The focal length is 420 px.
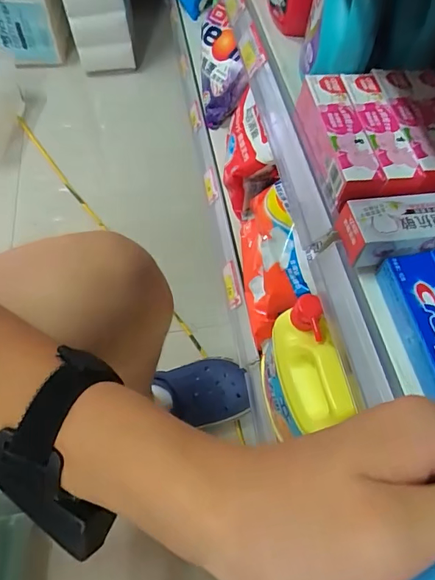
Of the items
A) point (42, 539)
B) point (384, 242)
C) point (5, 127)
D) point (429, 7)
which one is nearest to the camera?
point (384, 242)

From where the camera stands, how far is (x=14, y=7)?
3.697ft

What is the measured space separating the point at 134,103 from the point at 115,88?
7.4cm

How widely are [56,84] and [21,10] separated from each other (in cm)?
23.4

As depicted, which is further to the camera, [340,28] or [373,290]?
[340,28]

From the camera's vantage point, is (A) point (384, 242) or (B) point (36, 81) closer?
(A) point (384, 242)

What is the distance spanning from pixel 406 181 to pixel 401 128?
66 mm

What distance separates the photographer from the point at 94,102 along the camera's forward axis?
137.8cm

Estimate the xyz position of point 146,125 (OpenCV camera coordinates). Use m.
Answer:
(-0.246, -0.575, 1.449)

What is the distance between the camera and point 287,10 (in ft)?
1.68

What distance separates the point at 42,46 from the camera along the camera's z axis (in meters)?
1.25

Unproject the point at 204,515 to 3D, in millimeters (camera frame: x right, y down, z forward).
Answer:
(-5, 82, 161)

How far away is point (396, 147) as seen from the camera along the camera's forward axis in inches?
14.83

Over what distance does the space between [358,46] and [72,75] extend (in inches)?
44.91

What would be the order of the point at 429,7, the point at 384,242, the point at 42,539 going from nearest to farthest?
the point at 384,242
the point at 429,7
the point at 42,539

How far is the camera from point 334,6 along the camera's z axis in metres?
0.42

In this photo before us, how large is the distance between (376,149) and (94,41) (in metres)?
1.16

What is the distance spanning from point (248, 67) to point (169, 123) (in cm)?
93.4

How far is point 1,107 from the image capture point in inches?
46.62

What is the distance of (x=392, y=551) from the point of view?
13.1 centimetres

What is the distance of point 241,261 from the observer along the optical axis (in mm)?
742

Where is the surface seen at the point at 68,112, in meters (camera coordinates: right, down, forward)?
(-0.507, -0.607, 1.424)
